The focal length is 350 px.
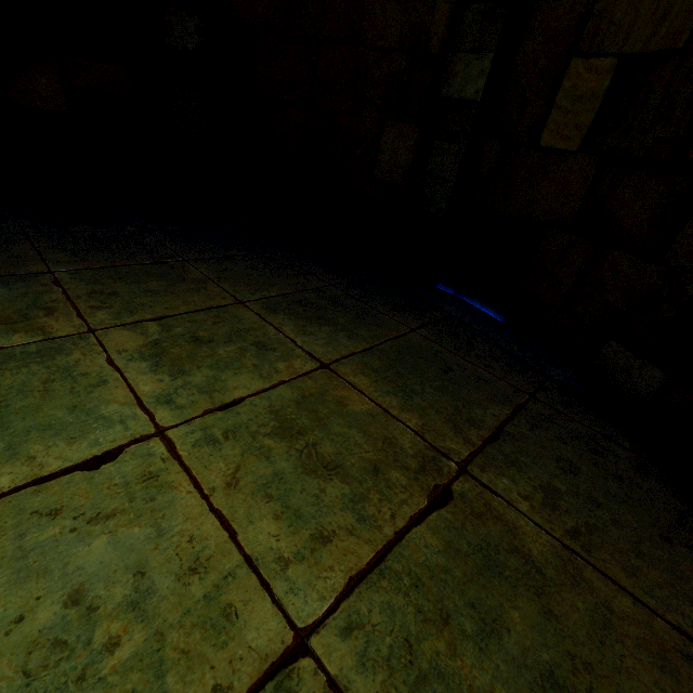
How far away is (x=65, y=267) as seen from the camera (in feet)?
9.98

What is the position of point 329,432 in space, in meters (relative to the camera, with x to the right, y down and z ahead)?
(-0.09, 0.48, 1.93)

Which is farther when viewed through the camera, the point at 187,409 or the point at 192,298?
the point at 192,298

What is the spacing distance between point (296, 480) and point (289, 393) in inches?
24.9

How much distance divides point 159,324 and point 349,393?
1.50 meters

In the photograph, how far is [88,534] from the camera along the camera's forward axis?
1.28m

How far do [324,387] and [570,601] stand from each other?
1.56 meters

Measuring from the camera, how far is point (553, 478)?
1949 mm

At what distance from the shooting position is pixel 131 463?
61.0 inches

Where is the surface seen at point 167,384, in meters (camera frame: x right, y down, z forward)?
(-1.05, 0.22, 2.02)

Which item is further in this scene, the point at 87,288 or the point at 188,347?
the point at 87,288

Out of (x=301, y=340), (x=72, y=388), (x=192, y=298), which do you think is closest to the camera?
(x=72, y=388)

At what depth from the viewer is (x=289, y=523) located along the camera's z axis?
1449 millimetres

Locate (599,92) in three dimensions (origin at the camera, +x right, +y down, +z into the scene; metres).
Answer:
(1.98, -1.99, 2.71)

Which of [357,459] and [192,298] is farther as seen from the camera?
[192,298]

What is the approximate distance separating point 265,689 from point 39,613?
2.40 ft

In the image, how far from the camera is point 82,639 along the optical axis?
1032 mm

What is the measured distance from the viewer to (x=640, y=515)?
1829 mm

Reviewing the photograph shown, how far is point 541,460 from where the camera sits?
80.8 inches

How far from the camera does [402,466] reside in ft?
5.98

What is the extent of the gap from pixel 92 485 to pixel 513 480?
2.01 m

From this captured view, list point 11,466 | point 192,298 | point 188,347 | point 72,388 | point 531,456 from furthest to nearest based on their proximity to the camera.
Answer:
1. point 192,298
2. point 188,347
3. point 531,456
4. point 72,388
5. point 11,466

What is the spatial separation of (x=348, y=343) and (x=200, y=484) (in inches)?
61.9
